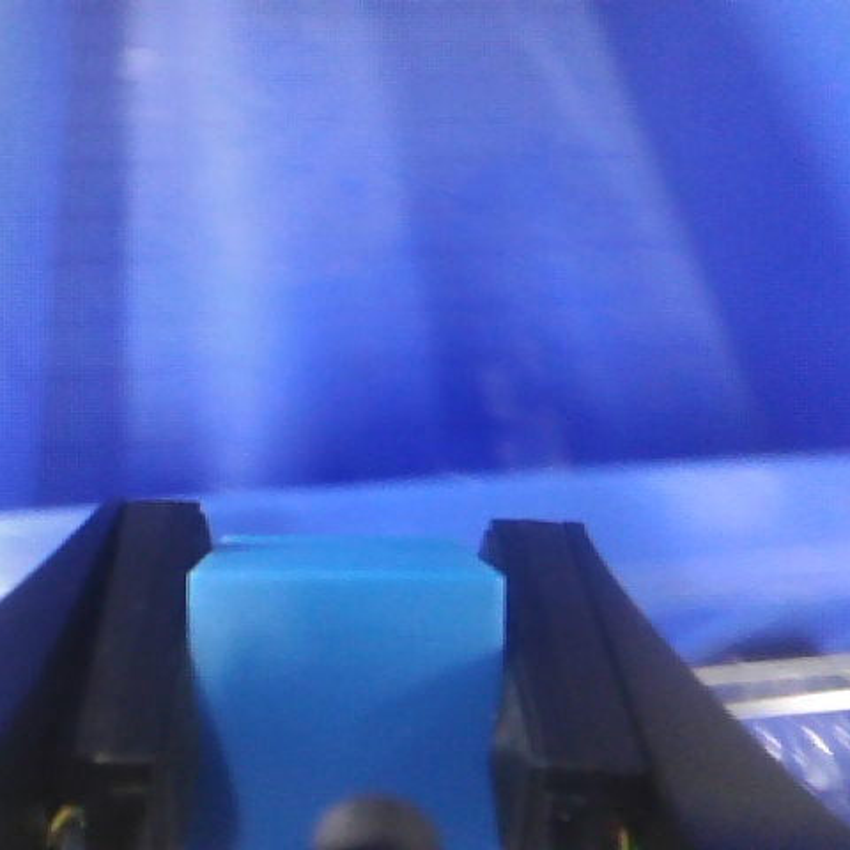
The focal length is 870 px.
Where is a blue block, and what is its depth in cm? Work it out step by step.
Position in the image: (346, 654)
Edges: (199, 693), (498, 693)
Size in the image = 498 - 199 = 299 px
True size ≈ 3.1 cm
Distance from the camera = focal length * true size / size in the image = 870 * 3.1 / 299 = 9.0 cm
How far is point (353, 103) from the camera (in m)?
0.477
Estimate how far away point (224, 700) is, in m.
0.092
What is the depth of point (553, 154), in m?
0.466
